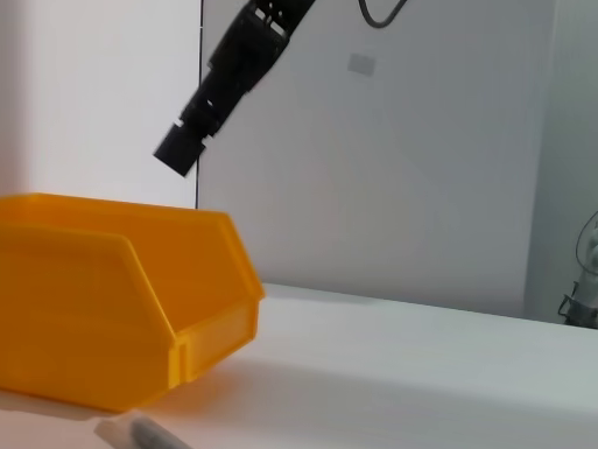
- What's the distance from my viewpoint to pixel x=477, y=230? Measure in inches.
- about 31.3 inches
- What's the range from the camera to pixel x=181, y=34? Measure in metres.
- about 0.815 metres
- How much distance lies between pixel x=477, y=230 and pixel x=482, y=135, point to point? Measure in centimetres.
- about 10.5 centimetres
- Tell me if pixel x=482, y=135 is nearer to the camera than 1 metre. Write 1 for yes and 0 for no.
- 1
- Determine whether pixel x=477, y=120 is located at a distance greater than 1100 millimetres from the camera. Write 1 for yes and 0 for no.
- 0
